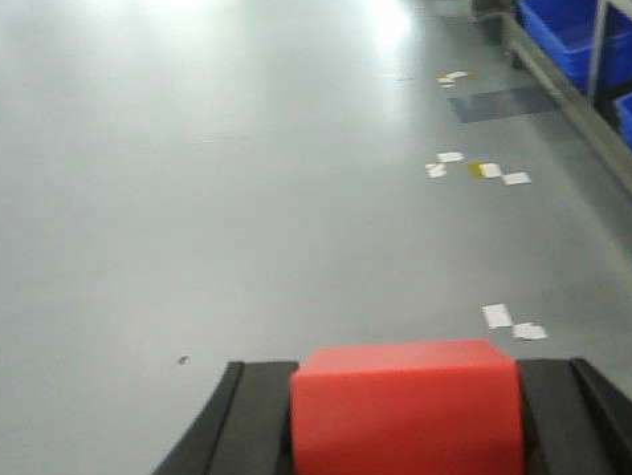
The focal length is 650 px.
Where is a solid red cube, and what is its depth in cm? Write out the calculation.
Pixel: (408, 429)
Endpoints: (296, 463), (522, 452)
Apparent span = sqrt((522 - 296)**2 + (463 - 452)**2) = 226 px
Real span ~ 3.4 cm
Distance from the camera = focal length * real span / apparent span = 650 * 3.4 / 226 = 9.8 cm
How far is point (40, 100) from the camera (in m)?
2.349
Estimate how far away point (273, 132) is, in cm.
212.5
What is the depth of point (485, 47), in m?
2.560
